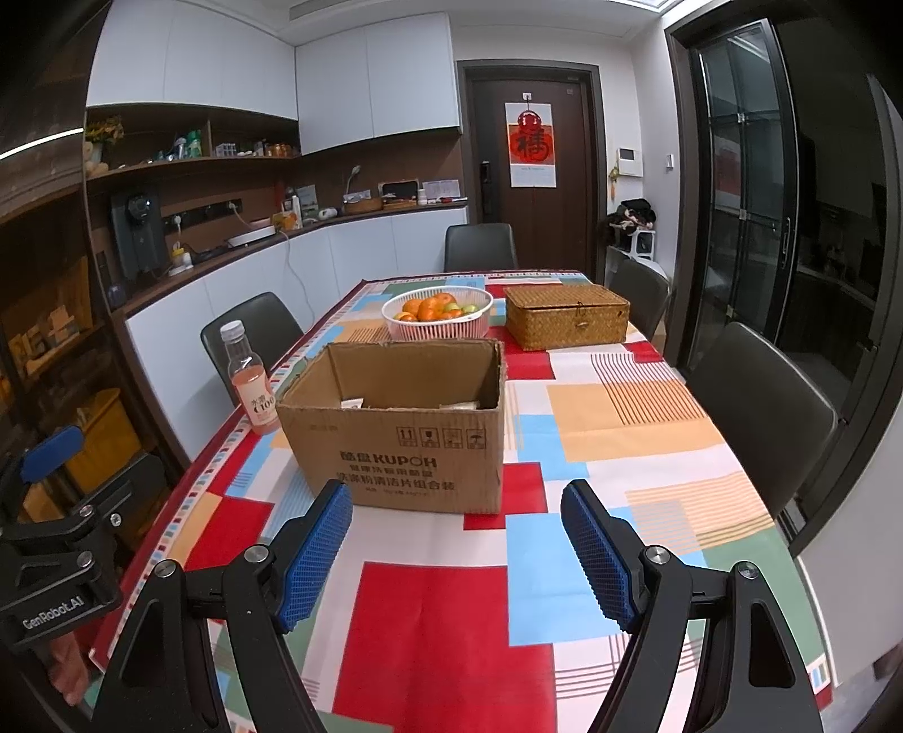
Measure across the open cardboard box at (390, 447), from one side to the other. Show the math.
Actual size ≈ 20.7 cm
Edges: (389, 509), (392, 341)
Size in the image = √((392 − 389)² + (509 − 341)²) = 168 px
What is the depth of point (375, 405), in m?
0.485
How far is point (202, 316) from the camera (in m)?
0.995
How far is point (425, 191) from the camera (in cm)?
204.8
